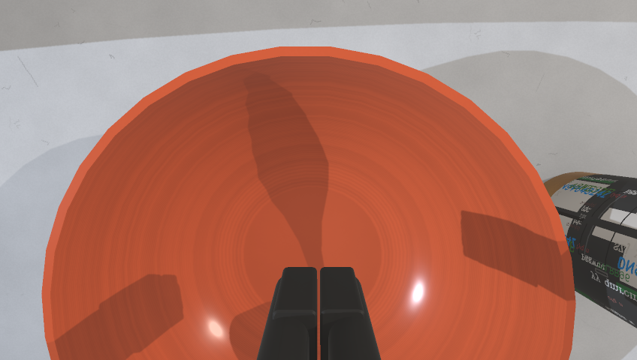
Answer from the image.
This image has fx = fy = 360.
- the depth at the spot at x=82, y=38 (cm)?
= 18.5
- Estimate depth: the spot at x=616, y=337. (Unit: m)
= 0.195
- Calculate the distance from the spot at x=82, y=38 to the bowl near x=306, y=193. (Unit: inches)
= 5.5
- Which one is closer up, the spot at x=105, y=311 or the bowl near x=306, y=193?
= spot at x=105, y=311
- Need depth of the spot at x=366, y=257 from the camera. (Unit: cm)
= 18.9
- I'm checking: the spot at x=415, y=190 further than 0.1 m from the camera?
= Yes
